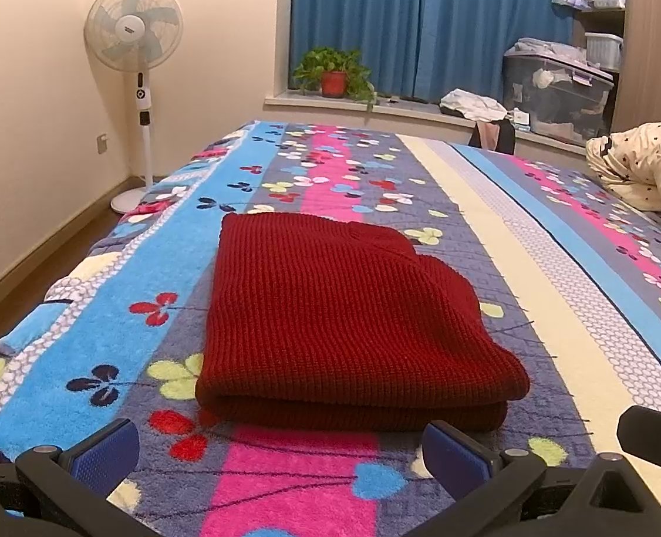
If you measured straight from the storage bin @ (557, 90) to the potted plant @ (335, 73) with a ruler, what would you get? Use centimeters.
122.7 centimeters

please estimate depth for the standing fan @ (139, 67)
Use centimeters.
171.5 centimeters

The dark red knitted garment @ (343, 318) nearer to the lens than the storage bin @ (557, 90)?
yep

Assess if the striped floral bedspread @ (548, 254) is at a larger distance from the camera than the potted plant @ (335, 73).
nope

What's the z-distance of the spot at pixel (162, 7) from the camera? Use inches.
61.3 inches

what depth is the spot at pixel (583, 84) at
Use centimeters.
197.0 centimeters

